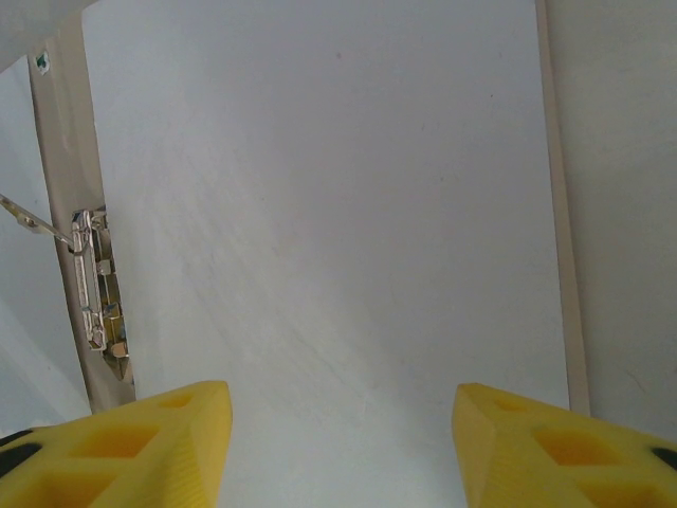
(1) How far from the camera would you say the white file sheet seen at (339, 191) is?
Solution: Roughly 157 millimetres.
(2) Does the spot at pixel (639, 201) or the spot at pixel (279, 404) sit farther from the camera?
Solution: That's the spot at pixel (279, 404).
(3) farther from camera: the spot at pixel (574, 216) or the spot at pixel (652, 449)?
Solution: The more distant is the spot at pixel (574, 216).
(4) Between the spot at pixel (472, 486) and the spot at pixel (506, 17), what's closest to the camera?
Solution: That would be the spot at pixel (472, 486).
(5) Not the pixel distance, the real one: how far is the spot at pixel (652, 449) from the white file sheet seen at (339, 191)?
Solution: About 118 millimetres.
(6) What's the camera depth reading for the spot at pixel (485, 265)?
Solution: The spot at pixel (485, 265) sits about 134 millimetres away.
(7) The spot at pixel (506, 17) is how far from the spot at pixel (279, 404)?
Solution: Just about 168 millimetres.
(8) Give the 3D distance separating the spot at pixel (639, 201) and the spot at pixel (574, 216).
Solution: About 16 millimetres apart.
